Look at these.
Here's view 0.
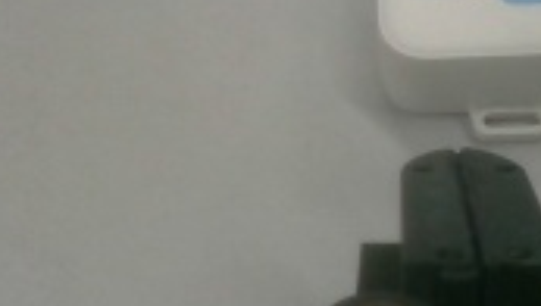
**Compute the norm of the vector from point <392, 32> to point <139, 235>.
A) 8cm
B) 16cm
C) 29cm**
A

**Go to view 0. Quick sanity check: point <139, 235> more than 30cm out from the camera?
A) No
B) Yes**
A

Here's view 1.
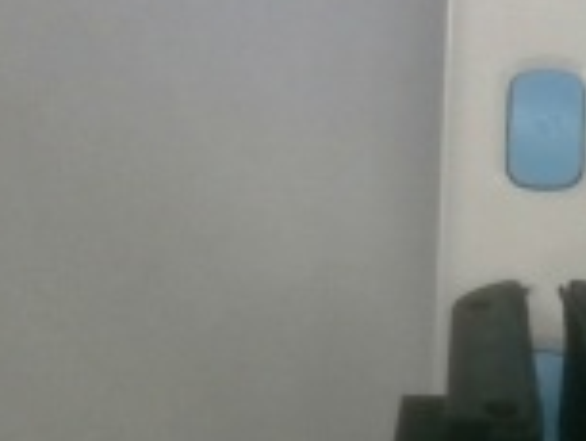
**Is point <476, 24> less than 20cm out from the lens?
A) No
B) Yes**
B

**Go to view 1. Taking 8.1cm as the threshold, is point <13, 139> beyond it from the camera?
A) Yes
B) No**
A

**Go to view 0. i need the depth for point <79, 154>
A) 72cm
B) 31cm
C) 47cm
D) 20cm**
D

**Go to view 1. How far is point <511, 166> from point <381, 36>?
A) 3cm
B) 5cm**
B

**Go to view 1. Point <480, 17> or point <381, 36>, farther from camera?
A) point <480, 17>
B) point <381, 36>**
B

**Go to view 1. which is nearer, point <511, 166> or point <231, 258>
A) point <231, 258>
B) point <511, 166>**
B

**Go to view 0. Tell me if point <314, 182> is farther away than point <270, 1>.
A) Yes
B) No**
B

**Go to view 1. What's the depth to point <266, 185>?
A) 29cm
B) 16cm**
B

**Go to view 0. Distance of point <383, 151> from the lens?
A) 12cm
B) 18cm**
B

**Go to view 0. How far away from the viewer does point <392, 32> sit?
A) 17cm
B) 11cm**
A

